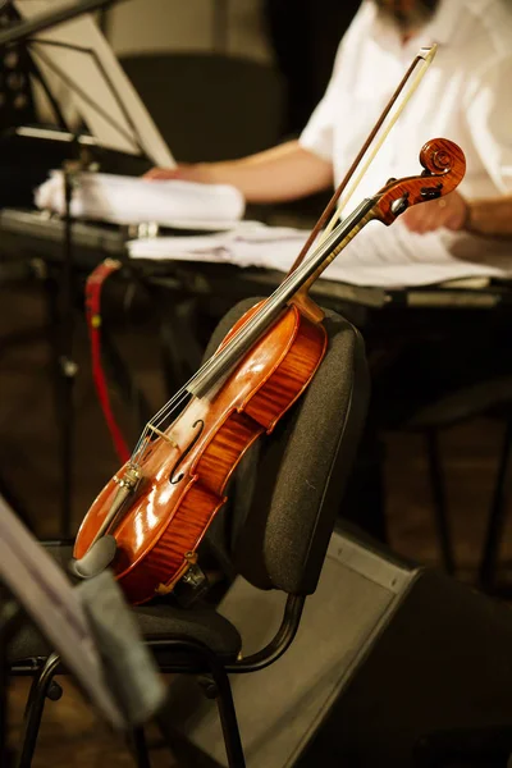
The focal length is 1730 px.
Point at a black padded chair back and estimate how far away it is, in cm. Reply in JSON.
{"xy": [296, 470], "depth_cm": 180.8}
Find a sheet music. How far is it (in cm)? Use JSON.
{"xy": [145, 201], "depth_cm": 257.2}
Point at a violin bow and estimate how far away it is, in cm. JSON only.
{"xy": [337, 195], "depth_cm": 189.5}
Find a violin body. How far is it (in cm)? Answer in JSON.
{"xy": [229, 407], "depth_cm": 180.0}
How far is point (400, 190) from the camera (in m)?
1.787
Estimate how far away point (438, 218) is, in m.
2.252
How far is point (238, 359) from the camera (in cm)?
183.0
